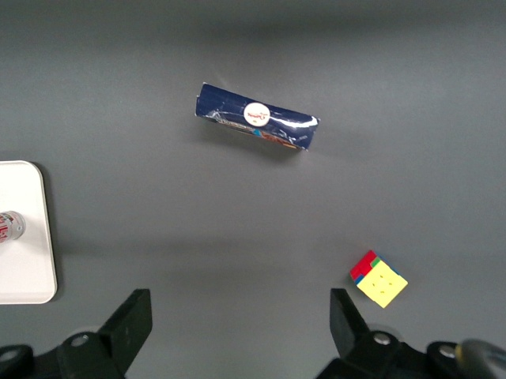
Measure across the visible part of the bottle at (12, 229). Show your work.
Physical size ≈ 5.0 cm
Edges: (12, 212), (12, 239)
Size in pixels = 239 - 212 = 27 px
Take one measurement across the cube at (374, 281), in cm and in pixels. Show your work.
Physical size ≈ 5.6 cm
Edges: (364, 293), (389, 266)
Size in pixels = √((389 - 364)² + (293 - 266)²) = 37 px
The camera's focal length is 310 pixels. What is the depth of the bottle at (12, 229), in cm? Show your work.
Depth = focal length × physical size / size in pixels = 310 × 5.0 / 27 = 57.4 cm
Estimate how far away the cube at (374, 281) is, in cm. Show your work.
Depth = focal length × physical size / size in pixels = 310 × 5.6 / 37 = 46.9 cm
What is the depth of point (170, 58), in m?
0.50
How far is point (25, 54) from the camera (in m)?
0.51
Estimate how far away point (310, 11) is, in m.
0.47
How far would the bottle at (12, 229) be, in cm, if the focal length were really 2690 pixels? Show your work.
Depth = focal length × physical size / size in pixels = 2690 × 5.0 / 27 = 498.1 cm
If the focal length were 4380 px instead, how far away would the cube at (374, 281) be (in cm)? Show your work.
Depth = focal length × physical size / size in pixels = 4380 × 5.6 / 37 = 662.9 cm
